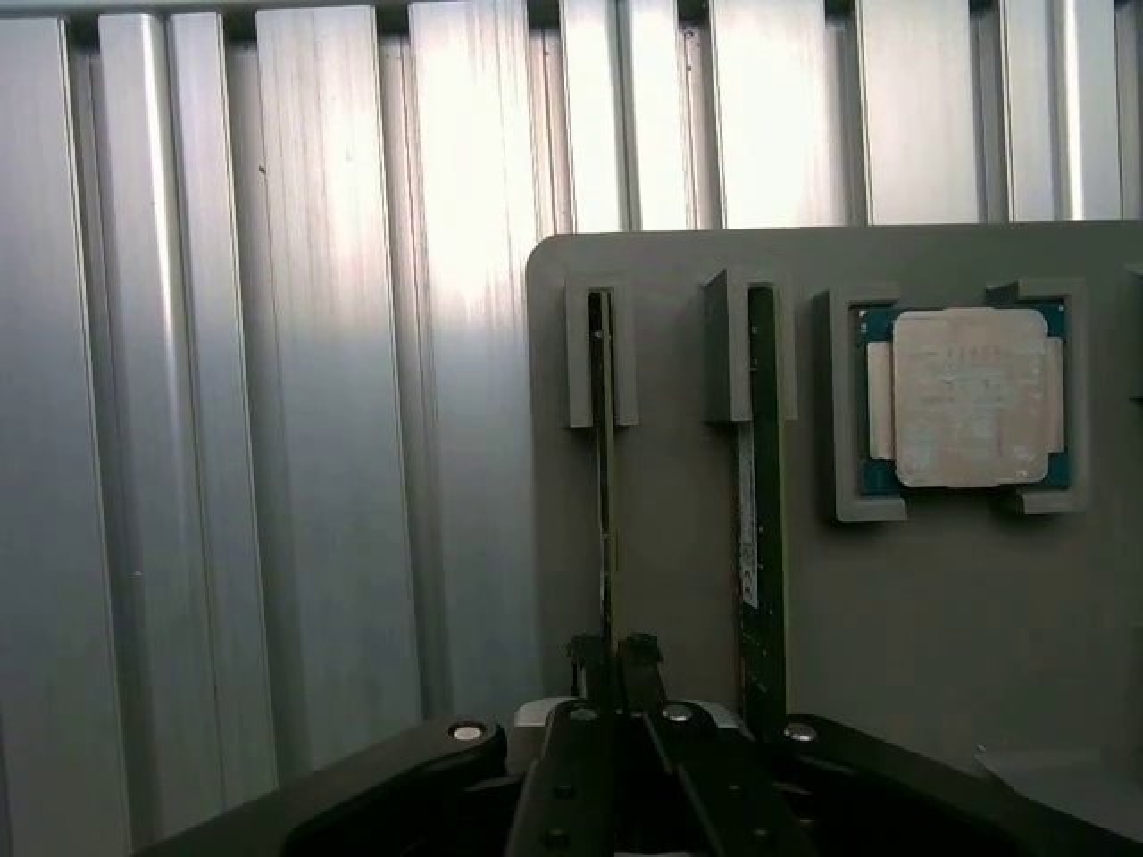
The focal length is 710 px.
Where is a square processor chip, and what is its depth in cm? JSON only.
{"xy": [967, 397], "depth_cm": 16.8}
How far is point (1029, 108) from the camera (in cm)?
19.0
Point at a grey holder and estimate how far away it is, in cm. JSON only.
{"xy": [679, 284], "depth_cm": 18.0}
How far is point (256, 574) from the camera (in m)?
0.185
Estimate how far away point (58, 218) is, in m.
0.182
